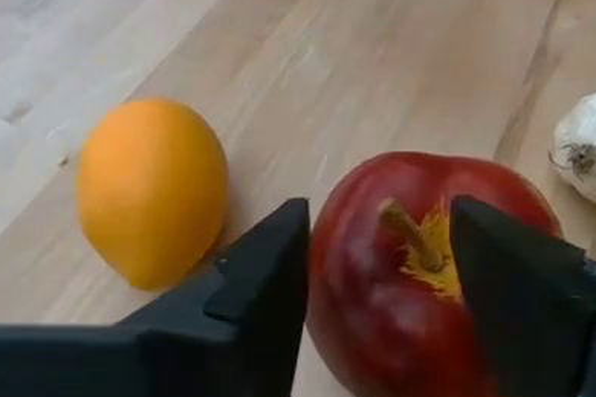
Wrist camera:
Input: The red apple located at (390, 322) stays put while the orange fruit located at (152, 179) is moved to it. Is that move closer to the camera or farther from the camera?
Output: closer
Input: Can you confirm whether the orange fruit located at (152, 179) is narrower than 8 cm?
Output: yes
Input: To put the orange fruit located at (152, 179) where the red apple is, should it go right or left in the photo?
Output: right
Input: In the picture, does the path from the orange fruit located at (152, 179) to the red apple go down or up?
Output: down
